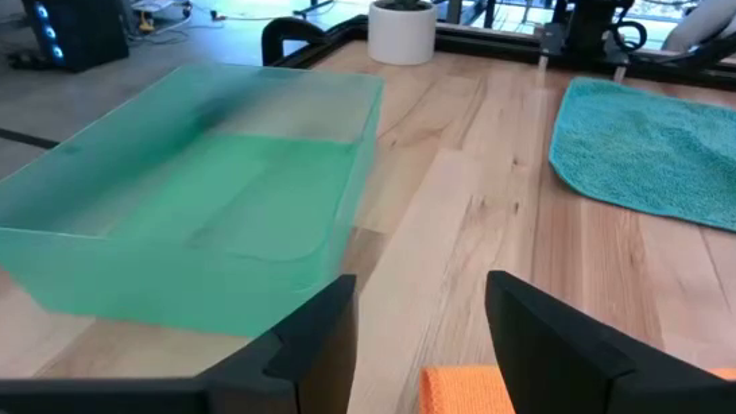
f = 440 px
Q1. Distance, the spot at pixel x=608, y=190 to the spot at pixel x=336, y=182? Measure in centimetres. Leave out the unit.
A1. 23.0

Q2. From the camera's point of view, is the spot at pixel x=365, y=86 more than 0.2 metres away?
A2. Yes.

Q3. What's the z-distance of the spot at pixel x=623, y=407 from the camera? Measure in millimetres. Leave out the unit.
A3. 54

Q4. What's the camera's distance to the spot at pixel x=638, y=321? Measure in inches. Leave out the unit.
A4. 9.9

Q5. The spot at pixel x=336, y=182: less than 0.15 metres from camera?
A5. No.

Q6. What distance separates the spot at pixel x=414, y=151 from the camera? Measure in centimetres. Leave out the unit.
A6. 41.7

